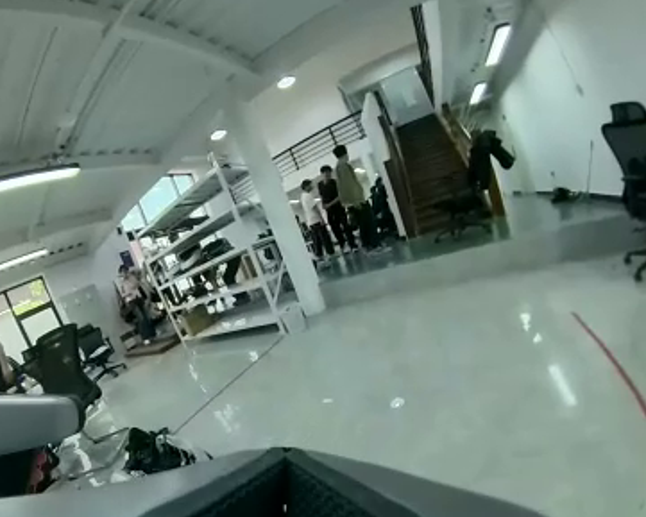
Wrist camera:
Question: How far away does the point at (33, 330) sit from the point where this was shot?
[A] 6.7 m
[B] 3.5 m
Answer: B

Question: For this image, determine the depth of the point at (251, 133).
[A] 4.5 m
[B] 7.1 m
[C] 11.1 m
[D] 2.9 m
Answer: D

Question: How do the point at (255, 399) and the point at (398, 319) compare, which is closer to the camera?
[A] the point at (255, 399)
[B] the point at (398, 319)
Answer: A

